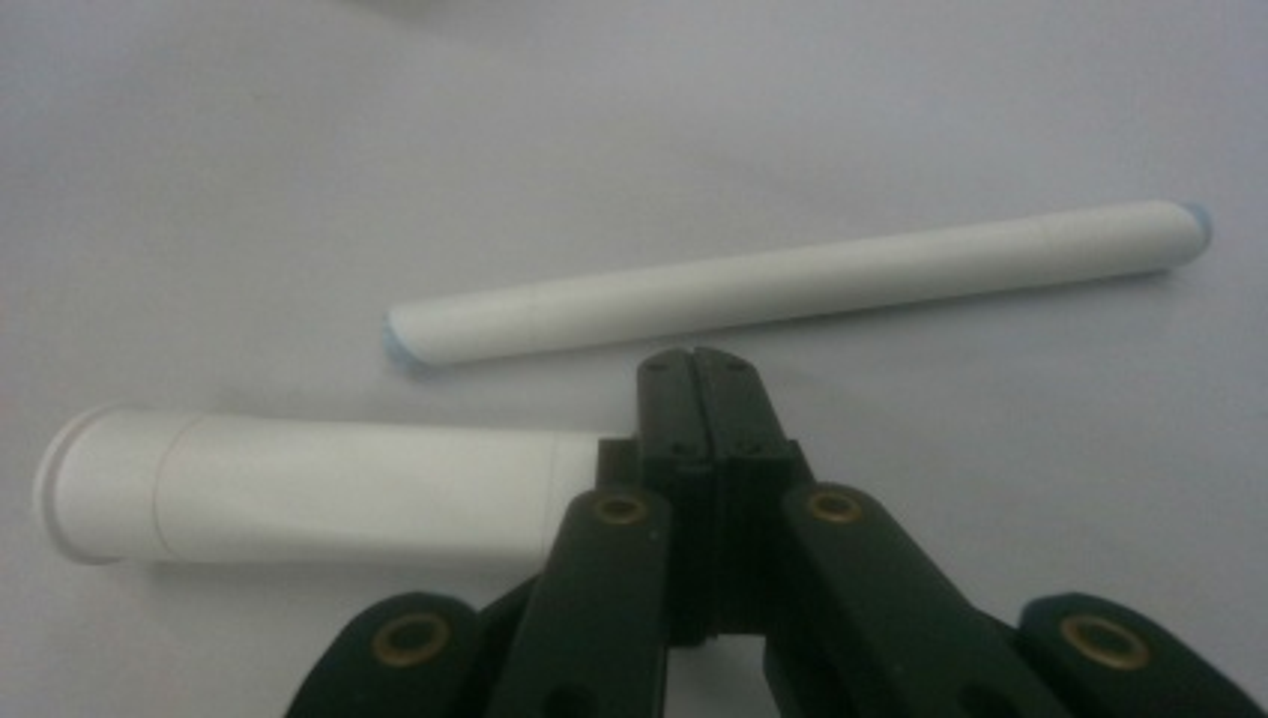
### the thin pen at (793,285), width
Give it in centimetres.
1.2

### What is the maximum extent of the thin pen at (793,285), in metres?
0.143

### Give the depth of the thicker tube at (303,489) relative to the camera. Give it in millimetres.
107

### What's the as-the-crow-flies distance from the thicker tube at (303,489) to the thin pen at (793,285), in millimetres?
90

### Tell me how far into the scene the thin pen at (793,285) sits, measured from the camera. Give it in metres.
0.115

